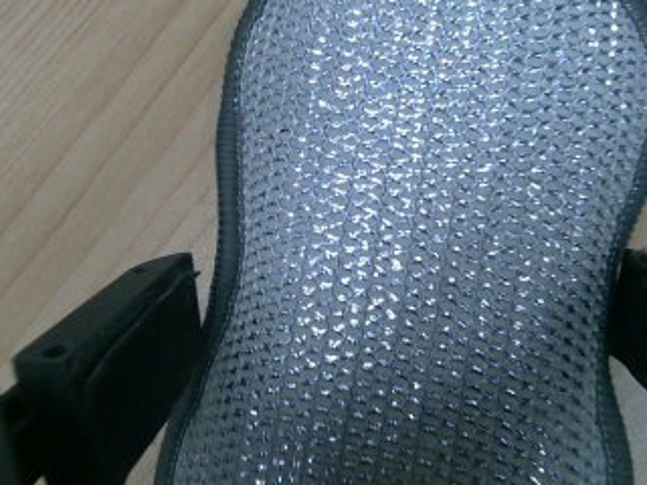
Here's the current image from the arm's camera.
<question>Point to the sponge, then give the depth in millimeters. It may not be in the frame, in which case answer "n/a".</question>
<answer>435,203, 78 mm</answer>
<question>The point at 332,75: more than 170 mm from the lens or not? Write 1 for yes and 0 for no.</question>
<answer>0</answer>
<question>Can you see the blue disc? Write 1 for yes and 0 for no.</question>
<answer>0</answer>
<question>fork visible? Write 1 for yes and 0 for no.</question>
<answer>0</answer>
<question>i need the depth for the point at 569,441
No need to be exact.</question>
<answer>About 74 mm.</answer>
